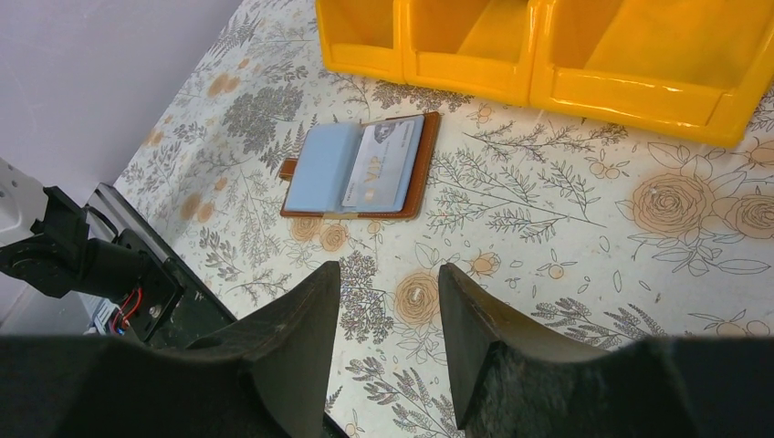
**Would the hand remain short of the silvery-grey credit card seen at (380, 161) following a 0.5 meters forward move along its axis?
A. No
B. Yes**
A.

